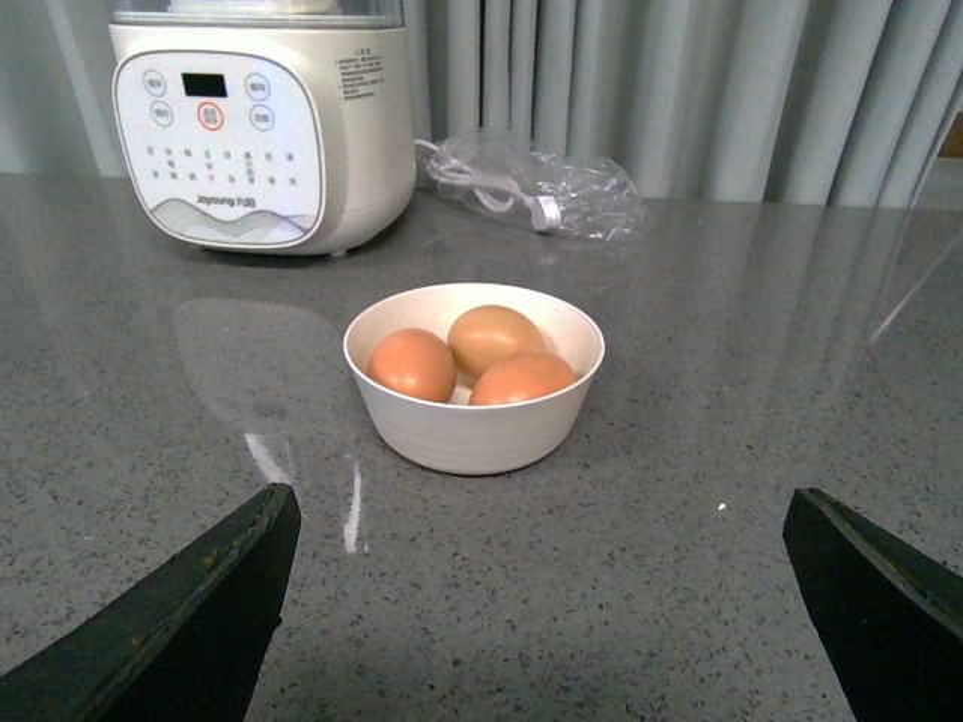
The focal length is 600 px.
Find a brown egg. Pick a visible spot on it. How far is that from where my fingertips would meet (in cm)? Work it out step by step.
Where the fingertips would meet: at (529, 503), depth ~ 10.0 cm
Brown egg: at (413, 361), depth ~ 26.9 cm
Ahead = object depth - fingertip depth = 26.9 - 10.0 = 16.9 cm
Right of the fingertips ~ -3.9 cm
Down from the fingertips ~ -2.6 cm
Straight-line distance = sqrt(ahead**2 + right**2 + down**2) = sqrt(16.9**2 + (-3.9)**2 + (-2.6)**2) = 17.5 cm
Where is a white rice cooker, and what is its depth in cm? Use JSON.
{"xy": [262, 112], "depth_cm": 40.0}
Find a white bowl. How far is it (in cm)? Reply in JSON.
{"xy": [456, 436], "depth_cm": 24.1}
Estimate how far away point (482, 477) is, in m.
0.264
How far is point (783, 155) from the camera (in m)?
0.675
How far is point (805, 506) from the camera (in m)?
0.095
